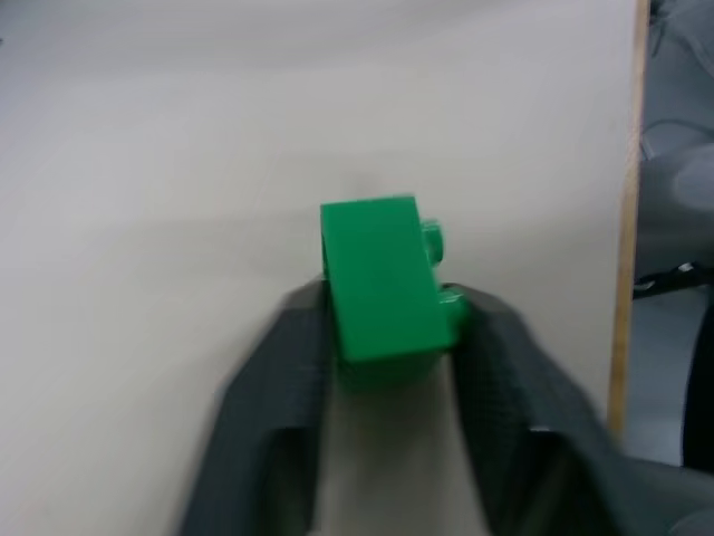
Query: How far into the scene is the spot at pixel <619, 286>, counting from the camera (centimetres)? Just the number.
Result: 10.7
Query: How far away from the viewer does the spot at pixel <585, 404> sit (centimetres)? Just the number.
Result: 6.4
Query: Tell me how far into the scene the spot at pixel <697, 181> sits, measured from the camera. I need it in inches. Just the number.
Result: 12.3
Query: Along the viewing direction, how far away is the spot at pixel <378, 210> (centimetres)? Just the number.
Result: 8.9
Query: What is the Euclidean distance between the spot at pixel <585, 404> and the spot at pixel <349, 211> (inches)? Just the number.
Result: 2.1
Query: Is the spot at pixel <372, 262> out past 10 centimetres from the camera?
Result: No.
